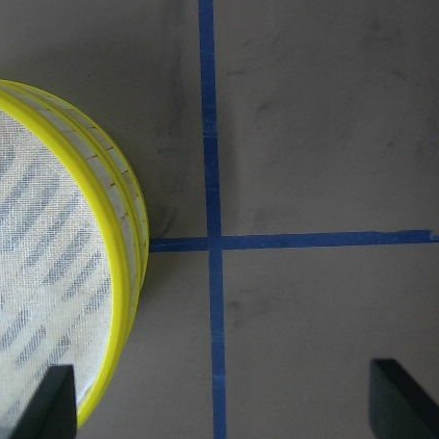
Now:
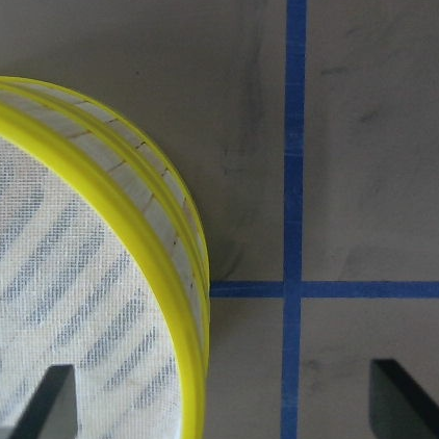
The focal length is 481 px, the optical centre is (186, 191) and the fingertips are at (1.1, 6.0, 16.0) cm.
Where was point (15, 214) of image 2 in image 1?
out of view
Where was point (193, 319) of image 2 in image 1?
[124, 242]
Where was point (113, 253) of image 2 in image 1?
[67, 194]
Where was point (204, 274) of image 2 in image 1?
[139, 221]
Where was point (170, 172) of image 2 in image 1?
[114, 150]
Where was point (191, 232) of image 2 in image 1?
[129, 190]
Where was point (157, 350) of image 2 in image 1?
[100, 266]
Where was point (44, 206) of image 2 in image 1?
[16, 161]
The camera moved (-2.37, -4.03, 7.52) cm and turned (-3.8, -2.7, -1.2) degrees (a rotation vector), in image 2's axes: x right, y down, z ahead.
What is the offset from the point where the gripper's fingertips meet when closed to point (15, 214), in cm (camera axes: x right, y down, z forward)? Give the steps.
Same point in image 1: out of view, so can't triangulate
Estimated depth ≈ 18.3 cm
Right of the camera = (x − centre x) × depth ÷ focal length = (15 − 186) × 18.3 ÷ 481 = -6.5 cm
Down from the camera = (y − centre y) × depth ÷ focal length = (214 − 191) × 18.3 ÷ 481 = 0.9 cm
From the fingertips = (right, down, depth) − fingertips = (-6.5, 0.9, 18.3) − (1.1, 6.0, 16.0) = (-7.6, -5.1, 2.3) cm
Would closing now pinch that exact spot? no
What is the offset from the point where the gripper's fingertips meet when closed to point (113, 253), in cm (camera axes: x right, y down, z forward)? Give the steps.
Same point in image 1: (67, 194)
Lens distortion: small
Corrected for the turn = (67, 194) rotated by (3.8, 2.7, 1.2) degrees = (91, 160)
Disparity in y = 160 − 253 = -93 px
Pixels from centre = 160 − 191 = -31 px
Depth = (focal length × move down − pixels from centre × move ahead) ÷ disparity = (481 × (-4.03) − (-31) × 7.52) ÷ (-93) = (-1938.43 − (-233.12)) ÷ (-93) = -1705.31 ÷ (-93) = 18.3 cm
Right of the camera = (x − centre x) × depth ÷ focal length = (113 − 186) × 18.3 ÷ 481 = -2.8 cm
Down from the camera = (y − centre y) × depth ÷ focal length = (253 − 191) × 18.3 ÷ 481 = 2.4 cm
From the fingertips = (right, down, depth) − fingertips = (-2.8, 2.4, 18.3) − (1.1, 6.0, 16.0) = (-3.9, -3.6, 2.3) cm
Would closing now pinch that exact spot? no
